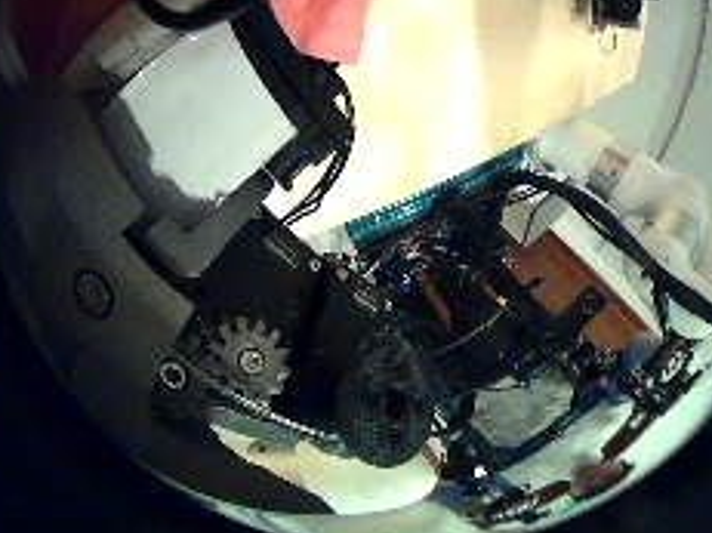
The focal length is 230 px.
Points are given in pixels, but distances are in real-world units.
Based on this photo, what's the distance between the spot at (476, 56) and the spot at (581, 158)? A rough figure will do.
10 inches.
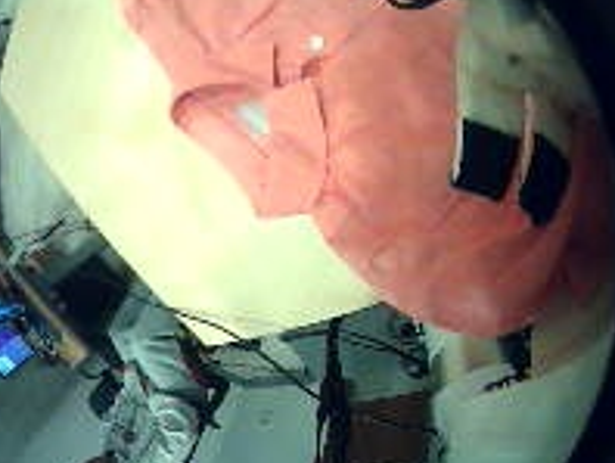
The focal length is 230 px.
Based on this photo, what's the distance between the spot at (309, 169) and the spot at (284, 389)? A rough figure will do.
76 inches.
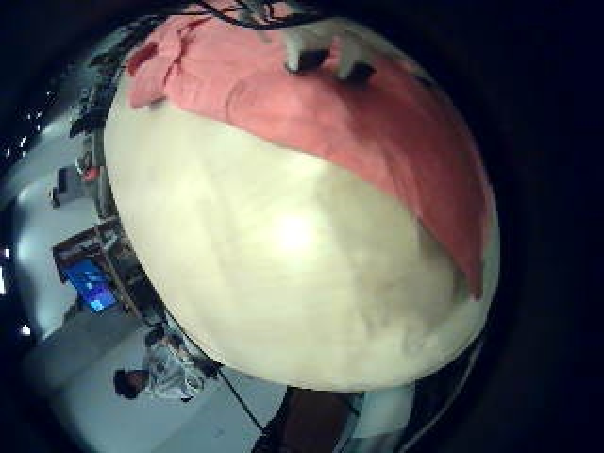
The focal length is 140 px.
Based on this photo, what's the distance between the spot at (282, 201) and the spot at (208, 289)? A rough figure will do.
5 inches.
